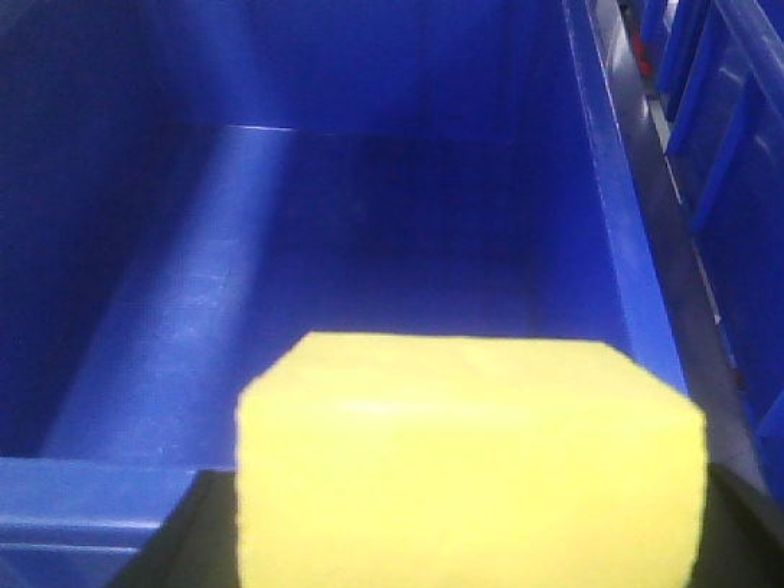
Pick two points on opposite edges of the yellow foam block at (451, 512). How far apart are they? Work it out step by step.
Real span ≈ 5.0 cm
Edges: (238, 512), (702, 512)
Apparent span = 702 − 238 = 464 px
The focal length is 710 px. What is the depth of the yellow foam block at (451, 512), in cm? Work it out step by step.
Distance = focal length × real span / apparent span = 710 × 5.0 / 464 = 7.7 cm
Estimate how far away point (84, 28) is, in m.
0.466
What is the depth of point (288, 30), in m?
0.549
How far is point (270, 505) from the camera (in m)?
0.075
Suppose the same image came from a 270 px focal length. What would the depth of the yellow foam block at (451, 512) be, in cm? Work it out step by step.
Distance = focal length × real span / apparent span = 270 × 5.0 / 464 = 2.9 cm
